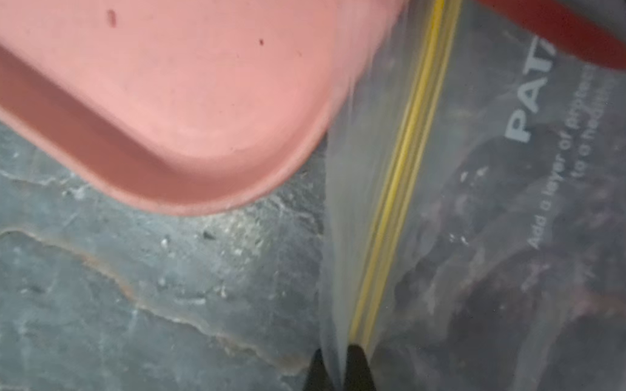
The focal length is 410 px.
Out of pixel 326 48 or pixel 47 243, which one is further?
pixel 47 243

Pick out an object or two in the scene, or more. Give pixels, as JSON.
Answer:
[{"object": "larger clear bag", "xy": [526, 299]}]

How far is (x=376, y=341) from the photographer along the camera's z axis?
0.106 m

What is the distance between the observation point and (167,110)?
97mm

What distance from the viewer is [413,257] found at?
0.101 meters

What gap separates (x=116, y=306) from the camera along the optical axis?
114mm

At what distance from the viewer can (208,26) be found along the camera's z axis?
9.2 centimetres

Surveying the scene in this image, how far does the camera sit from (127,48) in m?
0.095

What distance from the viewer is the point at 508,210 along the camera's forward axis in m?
0.096

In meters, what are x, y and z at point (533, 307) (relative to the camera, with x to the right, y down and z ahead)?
(0.055, 0.025, 0.100)

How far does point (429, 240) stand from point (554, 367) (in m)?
0.045

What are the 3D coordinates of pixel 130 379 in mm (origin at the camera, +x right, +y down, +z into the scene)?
(-48, 45, 118)

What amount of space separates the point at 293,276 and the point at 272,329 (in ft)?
0.049

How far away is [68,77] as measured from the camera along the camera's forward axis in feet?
0.324

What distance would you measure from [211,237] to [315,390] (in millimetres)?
43

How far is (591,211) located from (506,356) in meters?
0.040

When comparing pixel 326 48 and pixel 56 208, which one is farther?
pixel 56 208
